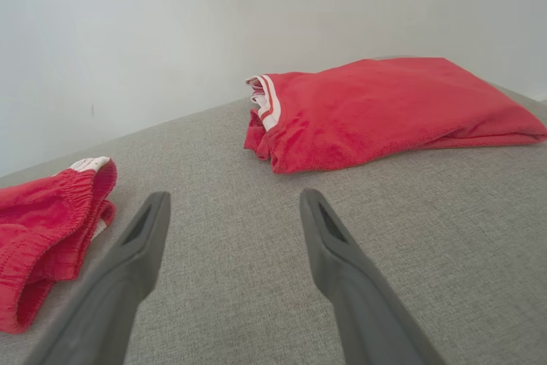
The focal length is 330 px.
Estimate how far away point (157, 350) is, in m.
0.170
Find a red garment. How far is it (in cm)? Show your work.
Pixel: (371, 108)
Endpoints: (248, 128), (504, 94)
Size in pixels = sqrt((504 - 248)^2 + (128 - 94)^2) = 258 px
Actual size ≈ 20.7 cm
Distance = focal length * actual size / size in pixels = 330 * 20.7 / 258 = 26.5 cm
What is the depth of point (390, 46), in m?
0.583
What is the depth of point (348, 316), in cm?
7.3
